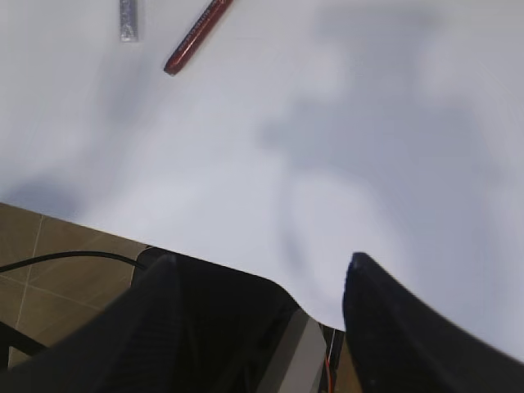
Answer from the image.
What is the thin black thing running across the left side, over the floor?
It looks like a black cable.

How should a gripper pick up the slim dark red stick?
Close gently across its narrow width, since a slim round stick could roll away if nudged.

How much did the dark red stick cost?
The photo can't tell me what the dark red stick cost.

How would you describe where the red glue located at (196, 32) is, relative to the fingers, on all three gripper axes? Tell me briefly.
Roughly 5.2 cm left, 4.3 cm up and 29.7 cm forward.

